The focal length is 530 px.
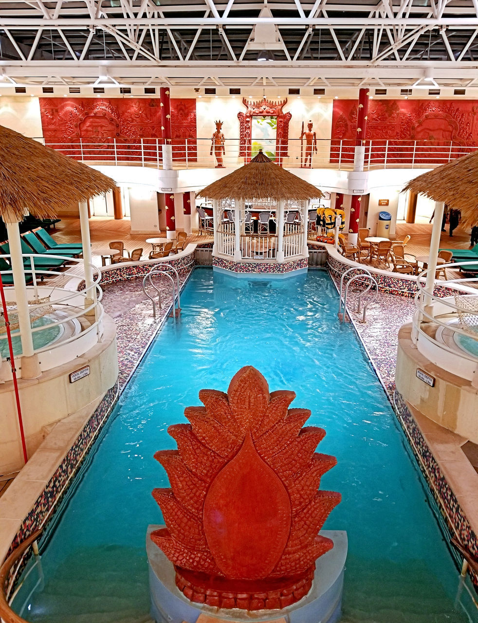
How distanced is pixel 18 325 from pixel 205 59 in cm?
1444

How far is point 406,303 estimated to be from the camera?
11258mm

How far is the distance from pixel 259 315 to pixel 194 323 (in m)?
1.37

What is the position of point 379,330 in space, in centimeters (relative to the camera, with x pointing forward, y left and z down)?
(966, -257, 34)

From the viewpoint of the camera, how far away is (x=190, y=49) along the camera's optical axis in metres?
13.6

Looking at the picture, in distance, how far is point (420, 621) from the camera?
12.9 ft

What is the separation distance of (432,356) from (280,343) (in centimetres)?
347

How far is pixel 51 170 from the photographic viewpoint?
5742 mm

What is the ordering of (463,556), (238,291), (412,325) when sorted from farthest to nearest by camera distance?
(238,291), (412,325), (463,556)

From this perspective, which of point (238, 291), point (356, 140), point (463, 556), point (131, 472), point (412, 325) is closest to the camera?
point (463, 556)

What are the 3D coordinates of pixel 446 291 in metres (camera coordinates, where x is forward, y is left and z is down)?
(11.44, -4.48, -0.43)

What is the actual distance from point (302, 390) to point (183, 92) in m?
15.4

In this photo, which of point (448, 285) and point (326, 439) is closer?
point (326, 439)

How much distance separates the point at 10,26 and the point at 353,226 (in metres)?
10.8

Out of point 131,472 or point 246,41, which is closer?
point 131,472

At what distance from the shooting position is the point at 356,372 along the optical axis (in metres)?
8.01

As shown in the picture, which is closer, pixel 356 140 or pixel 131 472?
pixel 131 472

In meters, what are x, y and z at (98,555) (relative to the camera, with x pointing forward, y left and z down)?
(4.56, 1.21, 2.10)

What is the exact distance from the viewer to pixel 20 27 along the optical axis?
1191 centimetres

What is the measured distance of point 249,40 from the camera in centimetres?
1335

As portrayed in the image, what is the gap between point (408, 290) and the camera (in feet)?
38.8

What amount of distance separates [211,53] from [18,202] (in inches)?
507

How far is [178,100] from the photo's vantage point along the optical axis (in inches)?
834
